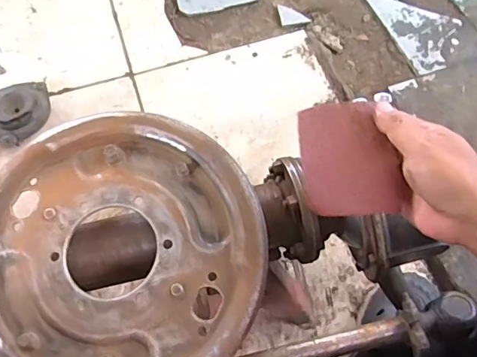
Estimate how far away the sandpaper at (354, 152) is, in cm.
40.8
